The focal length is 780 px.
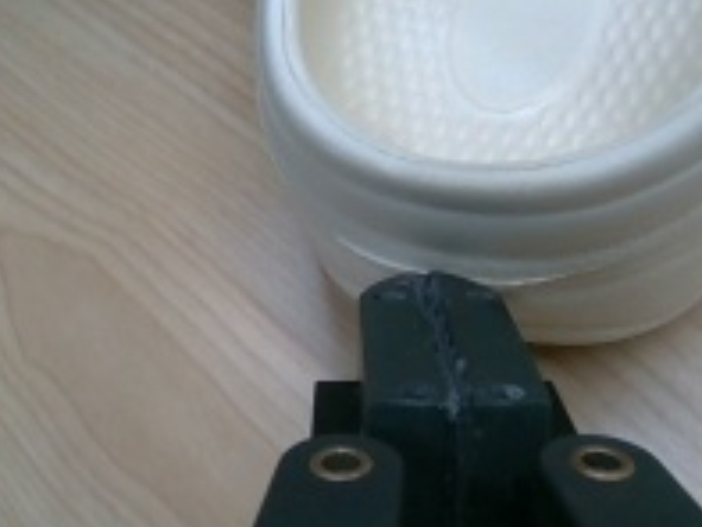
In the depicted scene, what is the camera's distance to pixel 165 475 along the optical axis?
134mm

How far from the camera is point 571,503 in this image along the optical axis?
0.216 ft

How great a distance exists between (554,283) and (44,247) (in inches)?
4.41

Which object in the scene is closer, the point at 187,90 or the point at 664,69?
the point at 664,69

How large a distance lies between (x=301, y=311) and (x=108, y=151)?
63 mm

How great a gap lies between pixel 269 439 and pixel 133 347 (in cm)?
3.4

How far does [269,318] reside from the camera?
0.480 feet

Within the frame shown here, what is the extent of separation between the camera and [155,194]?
0.166 m

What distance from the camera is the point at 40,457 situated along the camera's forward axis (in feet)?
0.457

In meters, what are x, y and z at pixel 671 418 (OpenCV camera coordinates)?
(0.052, 0.025, 0.124)

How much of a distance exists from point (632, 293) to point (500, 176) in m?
0.027

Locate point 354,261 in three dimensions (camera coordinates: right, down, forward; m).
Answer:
(0.001, 0.000, 0.113)

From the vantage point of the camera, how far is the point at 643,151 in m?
0.084

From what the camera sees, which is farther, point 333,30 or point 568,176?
point 333,30

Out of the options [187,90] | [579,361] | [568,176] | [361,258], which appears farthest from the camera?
[187,90]

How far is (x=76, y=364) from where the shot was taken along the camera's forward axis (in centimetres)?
14.8

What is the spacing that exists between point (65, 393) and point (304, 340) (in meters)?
0.046

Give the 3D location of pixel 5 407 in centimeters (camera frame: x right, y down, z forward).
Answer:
(-6.5, 2.7, 14.6)

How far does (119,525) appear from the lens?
0.131 meters

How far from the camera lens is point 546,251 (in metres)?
0.093

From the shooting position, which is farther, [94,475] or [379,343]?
[94,475]

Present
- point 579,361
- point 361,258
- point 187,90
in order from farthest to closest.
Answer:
point 187,90 → point 579,361 → point 361,258

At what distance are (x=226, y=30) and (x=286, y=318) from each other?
0.264 ft
